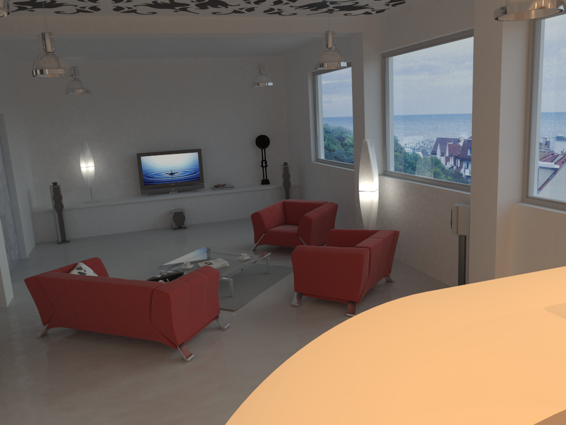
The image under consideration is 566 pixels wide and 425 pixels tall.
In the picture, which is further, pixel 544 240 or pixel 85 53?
pixel 85 53

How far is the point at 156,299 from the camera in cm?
443

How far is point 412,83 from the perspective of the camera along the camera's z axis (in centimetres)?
662

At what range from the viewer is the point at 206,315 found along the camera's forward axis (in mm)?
5046

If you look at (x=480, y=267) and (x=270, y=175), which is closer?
(x=480, y=267)

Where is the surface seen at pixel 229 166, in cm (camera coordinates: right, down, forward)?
(-122, -104, 1118)

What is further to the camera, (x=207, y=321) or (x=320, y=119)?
(x=320, y=119)

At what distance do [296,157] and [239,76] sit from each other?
2.22 meters

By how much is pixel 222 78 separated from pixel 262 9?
4825 mm

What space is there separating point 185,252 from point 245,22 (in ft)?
12.6

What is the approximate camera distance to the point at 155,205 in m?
10.2

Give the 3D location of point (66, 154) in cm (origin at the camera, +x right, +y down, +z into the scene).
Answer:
(-446, -119, 1009)

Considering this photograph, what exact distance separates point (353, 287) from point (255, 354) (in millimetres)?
1388

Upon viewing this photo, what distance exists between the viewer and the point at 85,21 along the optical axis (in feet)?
19.6

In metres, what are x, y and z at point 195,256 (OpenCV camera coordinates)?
(-1.25, 0.63, 6.97)

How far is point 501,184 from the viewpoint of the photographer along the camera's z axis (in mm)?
4840

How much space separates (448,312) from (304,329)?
4108mm

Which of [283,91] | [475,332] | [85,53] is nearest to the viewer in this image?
[475,332]

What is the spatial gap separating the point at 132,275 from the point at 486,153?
507 cm

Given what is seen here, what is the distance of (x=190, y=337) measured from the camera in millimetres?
4803

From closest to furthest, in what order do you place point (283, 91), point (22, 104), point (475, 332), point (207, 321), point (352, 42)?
point (475, 332) < point (207, 321) < point (352, 42) < point (22, 104) < point (283, 91)

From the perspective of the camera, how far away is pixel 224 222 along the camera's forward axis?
10.6 metres

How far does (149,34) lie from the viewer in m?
6.30
